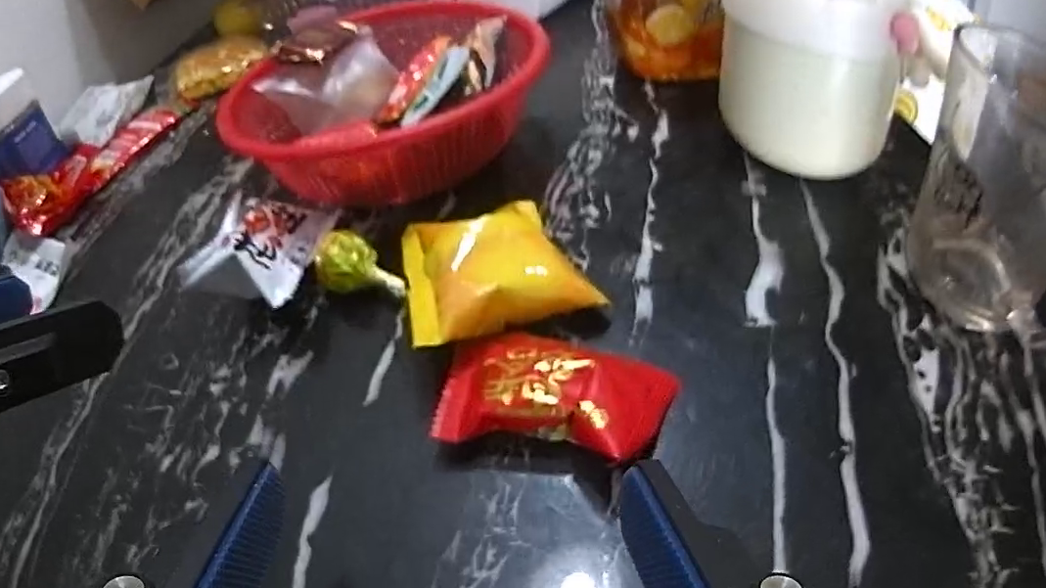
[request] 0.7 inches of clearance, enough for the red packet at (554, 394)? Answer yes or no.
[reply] no
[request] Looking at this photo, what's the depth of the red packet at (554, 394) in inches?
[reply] 7.4
